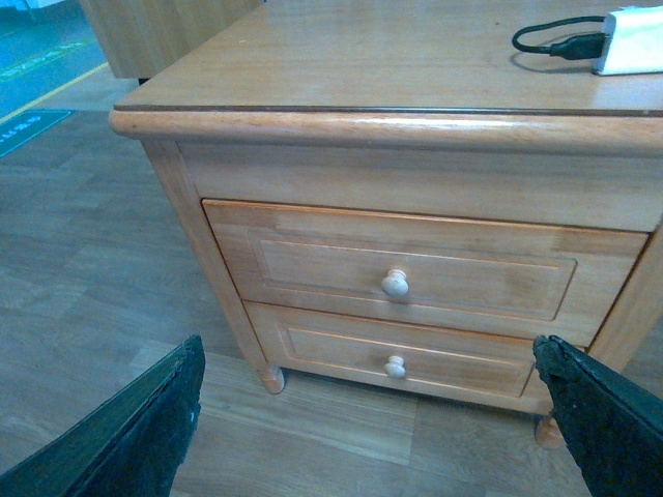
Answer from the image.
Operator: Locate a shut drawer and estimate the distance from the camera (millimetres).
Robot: (414, 271), 385mm
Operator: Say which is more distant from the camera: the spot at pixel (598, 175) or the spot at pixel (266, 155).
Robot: spot at pixel (266, 155)
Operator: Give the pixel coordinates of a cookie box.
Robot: Cookie box not visible
